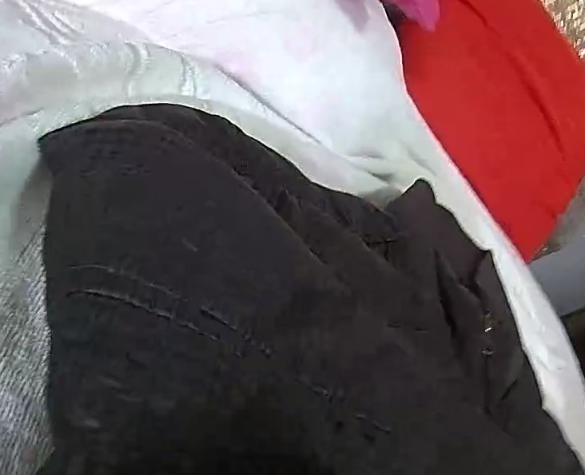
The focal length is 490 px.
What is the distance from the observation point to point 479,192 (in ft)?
1.789

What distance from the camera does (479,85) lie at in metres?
0.549

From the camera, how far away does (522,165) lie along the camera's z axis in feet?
1.889

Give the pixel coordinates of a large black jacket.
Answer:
[243, 352]

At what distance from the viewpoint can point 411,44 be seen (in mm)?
552

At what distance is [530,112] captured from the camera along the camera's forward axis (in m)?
0.579

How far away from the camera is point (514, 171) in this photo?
56.9 cm

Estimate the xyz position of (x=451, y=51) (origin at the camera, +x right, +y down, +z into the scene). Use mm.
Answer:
(197, -228, 541)

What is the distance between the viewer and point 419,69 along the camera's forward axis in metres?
0.534

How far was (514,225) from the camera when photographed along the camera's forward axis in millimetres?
577

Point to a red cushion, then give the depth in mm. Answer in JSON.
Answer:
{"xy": [510, 78], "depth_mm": 567}
